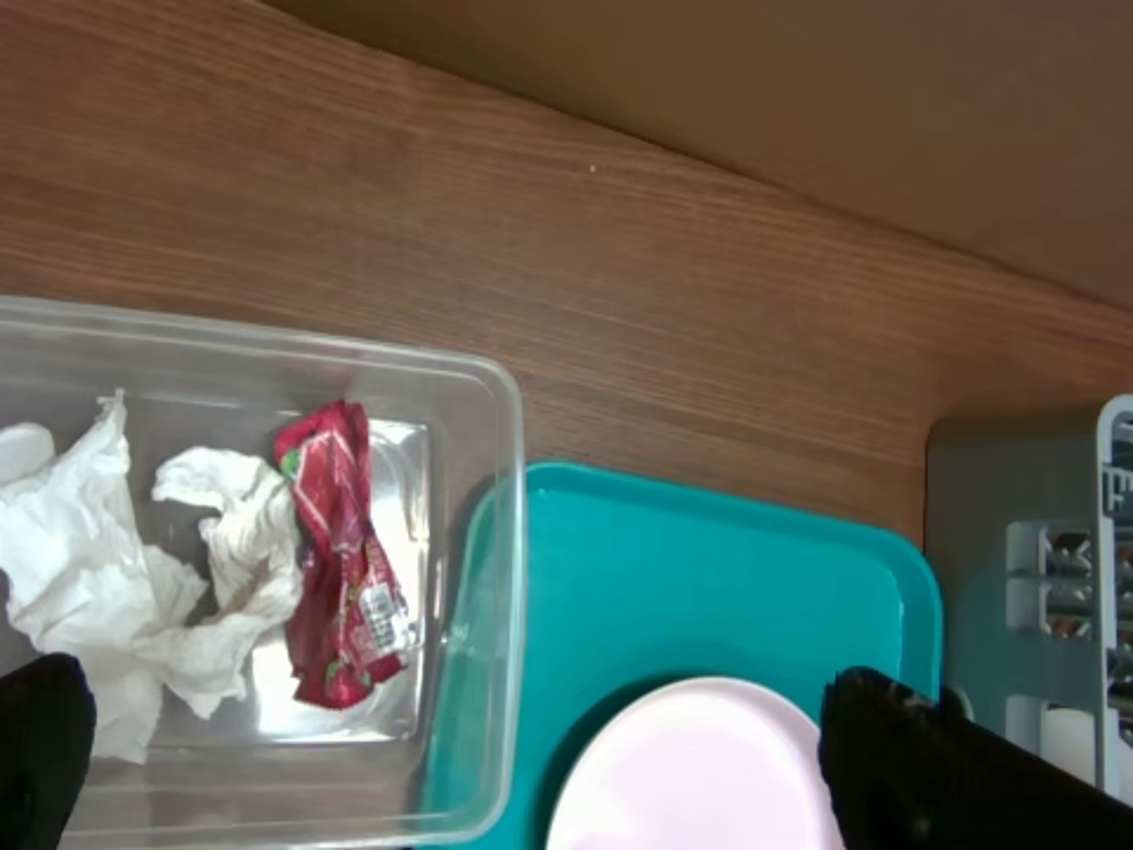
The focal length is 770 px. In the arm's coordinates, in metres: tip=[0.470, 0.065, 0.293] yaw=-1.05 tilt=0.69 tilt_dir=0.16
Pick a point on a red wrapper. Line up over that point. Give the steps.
Red wrapper: at (350, 624)
Going straight down, the gripper lands at: (294, 600)
Offset right in the picture ≈ 0.025 m
Offset up in the picture ≈ -0.011 m
Picture right, in the arm's axes = (cos(yaw), sin(yaw)) = (cos(-1.05), sin(-1.05)) = (0.498, -0.867)
Picture up, in the arm's axes = (-sin(yaw), cos(yaw)) = (0.867, 0.498)
Move = offset right × picture right + offset up × picture up = 0.025 × (0.498, -0.867) + (-0.011) × (0.867, 0.498) = (0.003, -0.027) m
New position = tip + move = (0.470, 0.065) + (0.003, -0.027) = (0.473, 0.038) m
Distance to move = √(0.003² + (-0.027)²) = 0.027 m
Lined up before moving (within 0.02 m)? 0.027 ≥ 0.02, so no
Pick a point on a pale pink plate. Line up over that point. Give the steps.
Pale pink plate: at (697, 770)
Going straight down, the gripper lands at: (294, 600)
Offset right in the picture ≈ 0.222 m
Offset up in the picture ≈ -0.093 m
Picture right, in the arm's axes = (cos(yaw), sin(yaw)) = (cos(-1.05), sin(-1.05)) = (0.498, -0.867)
Picture up, in the arm's axes = (-sin(yaw), cos(yaw)) = (0.867, 0.498)
Move = offset right × picture right + offset up × picture up = 0.222 × (0.498, -0.867) + (-0.093) × (0.867, 0.498) = (0.030, -0.239) m
New position = tip + move = (0.470, 0.065) + (0.030, -0.239) = (0.500, -0.174) m
Distance to move = √(0.030² + (-0.239)²) = 0.241 m
Lined up before moving (within 0.02 m)? 0.241 ≥ 0.02, so no
